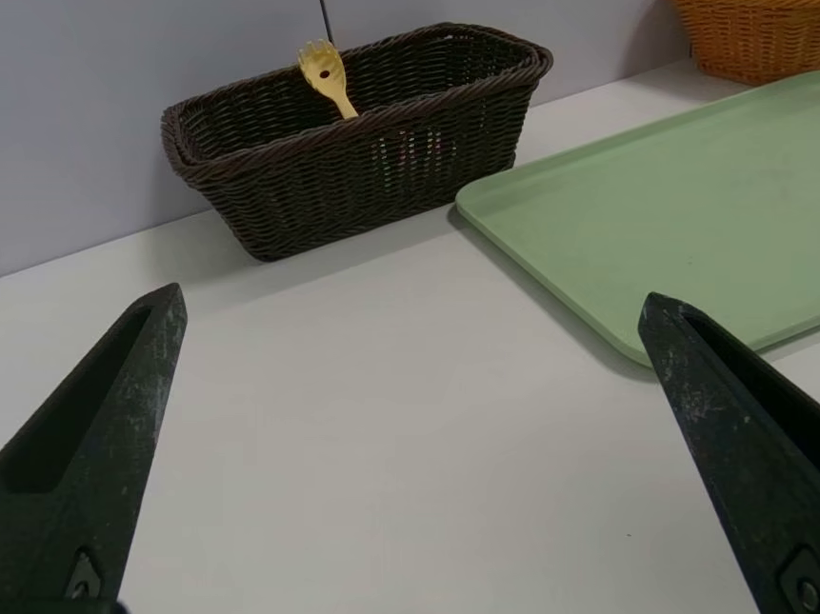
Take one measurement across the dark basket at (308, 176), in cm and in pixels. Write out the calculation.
Actual span ≈ 25.5 cm
Edges: (199, 190), (539, 79)
Span in pixels = √((539 − 199)² + (190 − 79)²) = 358 px
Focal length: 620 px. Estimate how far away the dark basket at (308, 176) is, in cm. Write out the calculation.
Depth = focal length × actual span / span in pixels = 620 × 25.5 / 358 = 44.2 cm
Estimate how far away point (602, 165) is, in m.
0.502
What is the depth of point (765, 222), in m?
0.385
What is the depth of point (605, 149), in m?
0.517
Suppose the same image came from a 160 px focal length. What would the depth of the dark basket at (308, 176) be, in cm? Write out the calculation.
Depth = focal length × actual span / span in pixels = 160 × 25.5 / 358 = 11.4 cm
